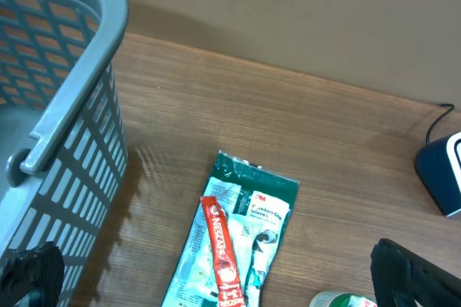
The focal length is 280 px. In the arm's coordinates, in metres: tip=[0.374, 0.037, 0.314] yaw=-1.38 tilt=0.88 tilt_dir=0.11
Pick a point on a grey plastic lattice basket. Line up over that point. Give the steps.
Grey plastic lattice basket: at (56, 114)
Where the gripper would land: (200, 275)
Offset right in the image ≈ -0.096 m
Offset up in the image ≈ 0.083 m
Image right, in the arm's axes = (cos(yaw), sin(yaw)) = (cos(-1.38), sin(-1.38)) = (0.190, -0.982)
Image up, in the arm's axes = (-sin(yaw), cos(yaw)) = (0.982, 0.190)
Move = offset right × image right + offset up × image up = -0.096 × (0.190, -0.982) + 0.083 × (0.982, 0.190) = (0.063, 0.110) m
Target = tip + move = (0.374, 0.037) + (0.063, 0.110) = (0.437, 0.147) m
Distance to move = √(0.063² + 0.110²) = 0.127 m
Lined up before the move (within 0.02 m)? 0.127 ≥ 0.02, so no
